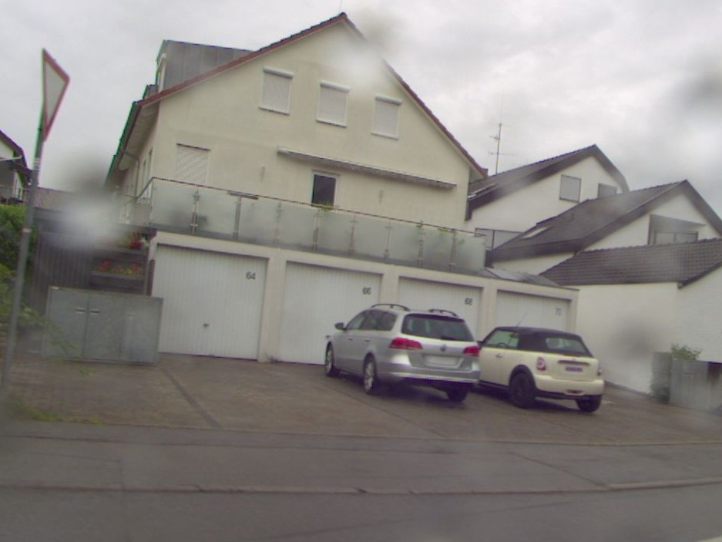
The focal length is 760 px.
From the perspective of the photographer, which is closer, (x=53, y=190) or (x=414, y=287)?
(x=414, y=287)

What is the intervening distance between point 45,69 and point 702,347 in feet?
56.4

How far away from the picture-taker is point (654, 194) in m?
31.0

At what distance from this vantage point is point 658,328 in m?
19.5

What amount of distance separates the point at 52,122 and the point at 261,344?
10173 millimetres

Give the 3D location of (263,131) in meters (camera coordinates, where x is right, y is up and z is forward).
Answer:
(-2.82, 3.95, 23.15)

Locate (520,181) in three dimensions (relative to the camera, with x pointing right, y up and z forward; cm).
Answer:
(775, 417, 3630)

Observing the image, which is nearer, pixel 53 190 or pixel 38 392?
pixel 38 392

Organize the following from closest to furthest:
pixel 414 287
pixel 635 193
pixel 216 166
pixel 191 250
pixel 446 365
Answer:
1. pixel 446 365
2. pixel 191 250
3. pixel 414 287
4. pixel 216 166
5. pixel 635 193

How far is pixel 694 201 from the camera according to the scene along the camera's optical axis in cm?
3067

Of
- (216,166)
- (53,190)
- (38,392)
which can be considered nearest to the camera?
(38,392)

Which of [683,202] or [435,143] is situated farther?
[683,202]

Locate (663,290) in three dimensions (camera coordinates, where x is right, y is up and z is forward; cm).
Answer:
(806, -49, 1954)

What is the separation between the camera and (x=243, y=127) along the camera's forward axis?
2296 centimetres

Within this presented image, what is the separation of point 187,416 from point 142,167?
19688mm

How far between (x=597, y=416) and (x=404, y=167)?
1297cm

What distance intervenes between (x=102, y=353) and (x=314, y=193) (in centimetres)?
1186

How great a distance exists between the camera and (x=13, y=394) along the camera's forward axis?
859 centimetres

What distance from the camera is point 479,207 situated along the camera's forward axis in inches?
1444

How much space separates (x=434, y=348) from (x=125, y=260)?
5527 mm

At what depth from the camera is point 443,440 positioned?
867 cm

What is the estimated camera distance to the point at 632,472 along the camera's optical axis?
796cm

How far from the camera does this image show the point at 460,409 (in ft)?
39.9
